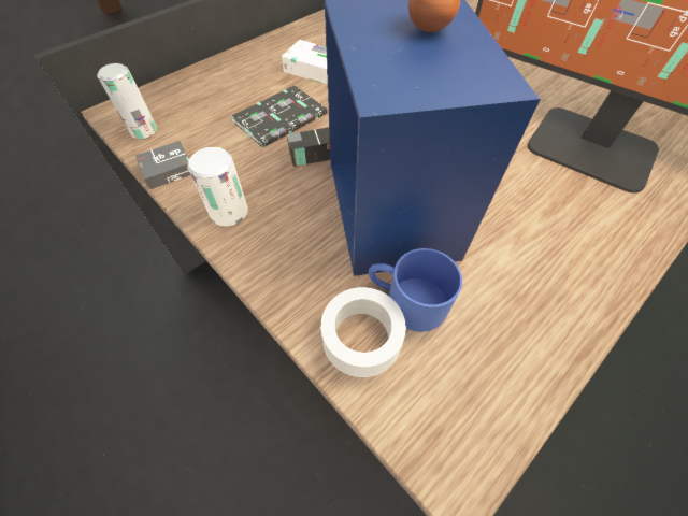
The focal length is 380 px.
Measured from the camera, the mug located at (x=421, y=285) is 0.579 m away.
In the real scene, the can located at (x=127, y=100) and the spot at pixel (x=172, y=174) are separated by 0.163 m, point to point.
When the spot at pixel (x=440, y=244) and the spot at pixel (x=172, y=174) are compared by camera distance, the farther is the spot at pixel (x=172, y=174).
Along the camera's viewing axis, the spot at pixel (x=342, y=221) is 0.653 m out.
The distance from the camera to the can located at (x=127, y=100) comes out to 0.698 m.
